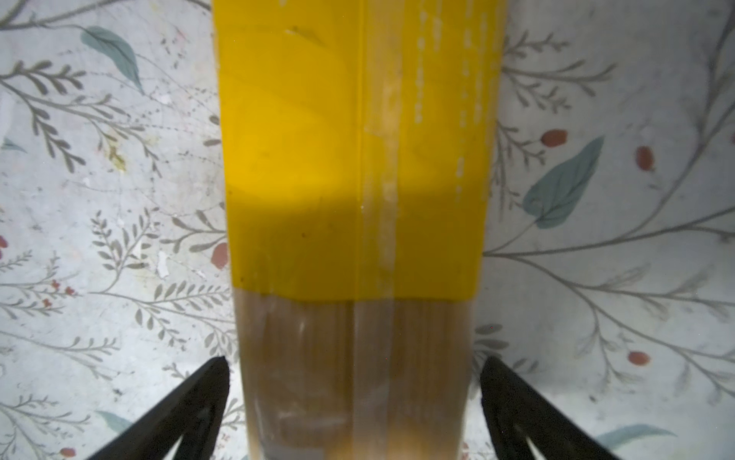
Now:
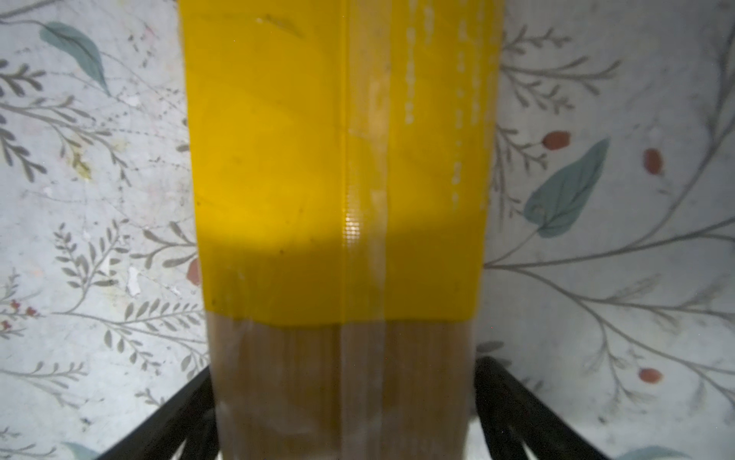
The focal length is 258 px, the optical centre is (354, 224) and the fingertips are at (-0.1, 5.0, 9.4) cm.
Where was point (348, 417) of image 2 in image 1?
[359, 383]
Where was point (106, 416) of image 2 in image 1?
[136, 388]
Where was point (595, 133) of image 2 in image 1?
[591, 132]
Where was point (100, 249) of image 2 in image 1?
[132, 235]
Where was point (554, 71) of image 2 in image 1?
[553, 73]
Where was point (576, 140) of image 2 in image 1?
[573, 138]
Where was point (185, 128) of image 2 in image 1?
[211, 124]
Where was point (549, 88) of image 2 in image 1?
[548, 89]
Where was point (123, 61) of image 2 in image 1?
[156, 62]
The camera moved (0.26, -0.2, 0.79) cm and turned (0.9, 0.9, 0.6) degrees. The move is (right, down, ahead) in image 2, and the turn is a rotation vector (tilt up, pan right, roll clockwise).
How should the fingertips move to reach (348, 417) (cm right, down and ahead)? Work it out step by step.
Same point in image 1: (359, 383)
Lens distortion: small
With the camera's turn undone = (359, 383) rotated by (-0.9, -0.9, -0.6) degrees = (357, 389)
Disparity in y = 389 − 417 = -28 px
Pixels from centre = 389 − 224 = 165 px
Depth = (focal length × move down − pixels from centre × move ahead) ÷ disparity = (258 × (-0.2) − 165 × 0.79) ÷ (-28) = (-51.6 − 130.35) ÷ (-28) = -181.95 ÷ (-28) = 6.5 cm
Right of the camera ≈ -0.1 cm
Down from the camera ≈ 4.5 cm
From the fingertips = (right, down, depth) − fingertips = (-0.1, 4.5, 6.5) − (-0.1, 5.0, 9.4) = (0.0, -0.5, -2.9) cm
Between the fingers? maybe
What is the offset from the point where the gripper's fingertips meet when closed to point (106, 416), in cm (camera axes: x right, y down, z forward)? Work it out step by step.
Same point in image 1: (136, 388)
Lens distortion: small
With the camera's turn undone = (136, 388) rotated by (-0.9, -0.9, -0.6) degrees = (128, 398)
Disparity in x = 128 − 106 = 22 px
Pixels from centre = 128 − 354 = -226 px
Depth = (focal length × move right − pixels from centre × move ahead) ÷ disparity = (258 × 0.26 − (-226) × 0.79) ÷ 22 = (67.08 − (-178.54)) ÷ 22 = 245.62 ÷ 22 = 11.2 cm
Right of the camera ≈ -10.8 cm
Down from the camera ≈ 7.9 cm
From the fingertips = (right, down, depth) − fingertips = (-10.8, 7.9, 11.2) − (-0.1, 5.0, 9.4) = (-10.7, 2.9, 1.8) cm
Between the fingers? no
